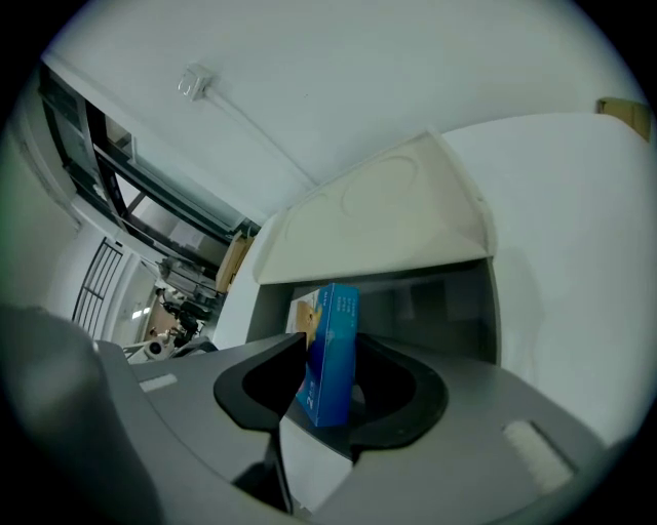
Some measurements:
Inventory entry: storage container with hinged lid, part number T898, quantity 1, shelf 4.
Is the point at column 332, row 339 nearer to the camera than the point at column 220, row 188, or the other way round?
the point at column 332, row 339
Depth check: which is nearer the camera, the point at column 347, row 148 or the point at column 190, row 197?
the point at column 347, row 148
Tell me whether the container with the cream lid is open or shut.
The container is open, with its lid raised.
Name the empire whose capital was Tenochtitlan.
The Aztec Empire
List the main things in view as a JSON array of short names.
["gripper", "blue box", "container with a cream lid", "white table", "wall", "dark-framed window", "wall-mounted socket or switch box"]
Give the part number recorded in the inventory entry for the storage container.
The part number recorded for the storage container is T898.
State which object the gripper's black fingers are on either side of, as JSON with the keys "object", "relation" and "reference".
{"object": "blue box", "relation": "between", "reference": "black gripper fingers"}
